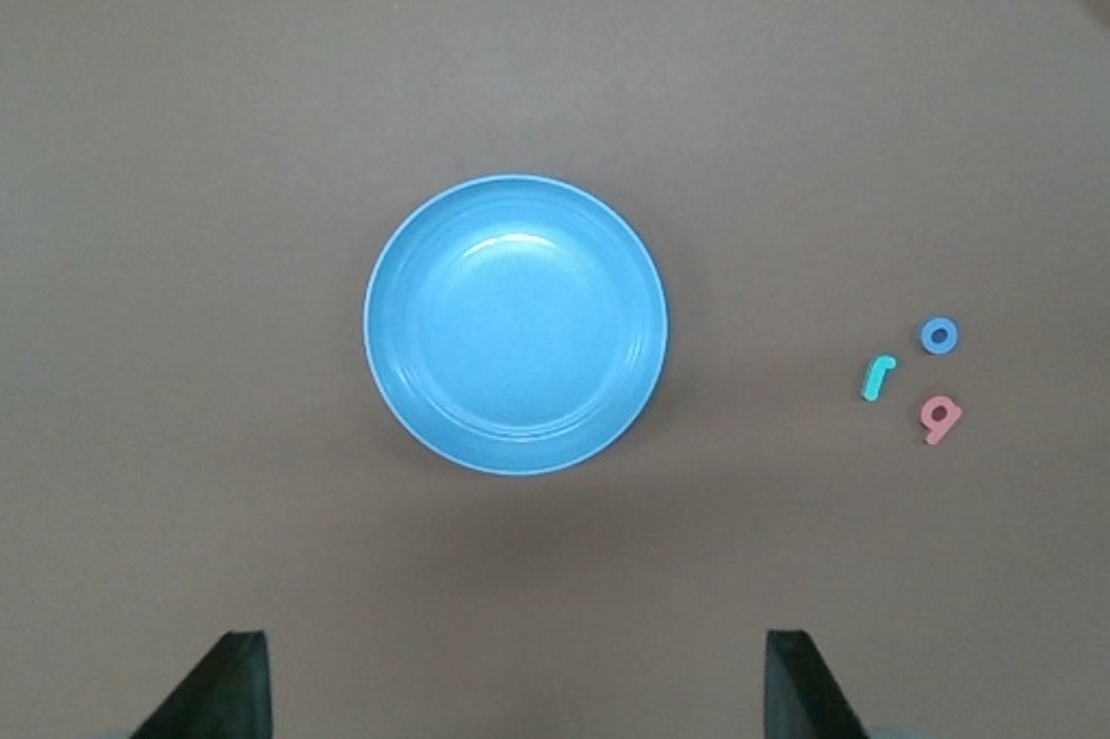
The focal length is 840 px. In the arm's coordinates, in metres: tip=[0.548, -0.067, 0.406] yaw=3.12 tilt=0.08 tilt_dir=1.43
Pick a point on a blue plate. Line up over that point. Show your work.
Blue plate: pixel (514, 310)
Where the gripper would land: (563, 325)
Error right in the image ≈ -0.032 m
Error up in the image ≈ 0.010 m
Image right, in the arm's axes = (cos(yaw), sin(yaw)) = (cos(3.12), sin(3.12)) = (-1.000, 0.022)
Image up, in the arm's axes = (-sin(yaw), cos(yaw)) = (-0.022, -1.000)
Move = error right × image right + error up × image up = -0.032 × (-1.000, 0.022) + 0.010 × (-0.022, -1.000) = (0.032, -0.011) m
Target = tip + move = (0.548, -0.067) + (0.032, -0.011) = (0.580, -0.078) m
Distance to move = √(0.032² + (-0.011)²) = 0.034 m
Lined up before the move (within 0.02 m)? 0.034 ≥ 0.02, so no
